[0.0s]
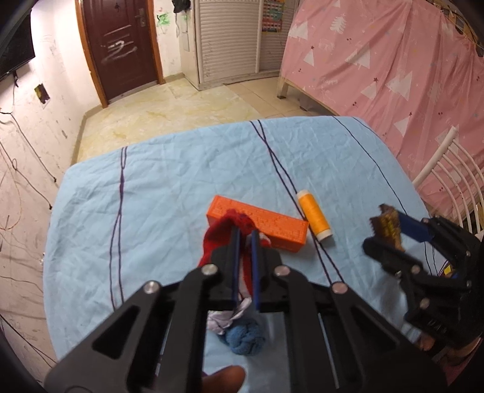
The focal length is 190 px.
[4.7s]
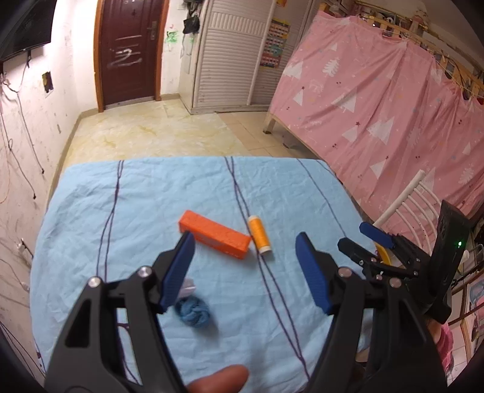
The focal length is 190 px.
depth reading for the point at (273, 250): 245 millimeters
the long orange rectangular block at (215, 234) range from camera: 218 millimeters
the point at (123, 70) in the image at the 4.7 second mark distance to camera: 1578 millimeters
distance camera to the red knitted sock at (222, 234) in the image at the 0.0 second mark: 132 millimeters
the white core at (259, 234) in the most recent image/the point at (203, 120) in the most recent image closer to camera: The white core at (259, 234) in the most recent image
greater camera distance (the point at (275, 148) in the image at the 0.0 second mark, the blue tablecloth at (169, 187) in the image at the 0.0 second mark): The point at (275, 148) in the image at the 0.0 second mark
